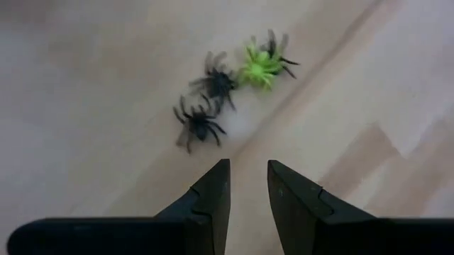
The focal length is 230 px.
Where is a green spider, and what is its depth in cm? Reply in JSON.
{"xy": [262, 66], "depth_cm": 13.7}
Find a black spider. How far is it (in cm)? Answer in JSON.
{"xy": [199, 126], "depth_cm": 13.1}
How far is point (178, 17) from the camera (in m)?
0.127
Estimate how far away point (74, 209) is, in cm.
11.8
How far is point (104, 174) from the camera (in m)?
0.121
